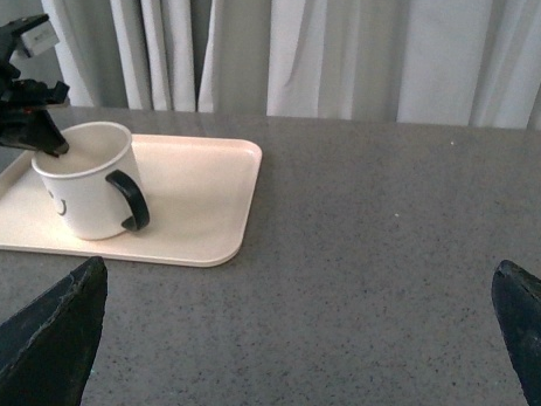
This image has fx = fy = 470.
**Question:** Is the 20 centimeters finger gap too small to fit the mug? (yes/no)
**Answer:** No.

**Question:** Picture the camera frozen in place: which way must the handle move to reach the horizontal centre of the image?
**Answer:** Right.

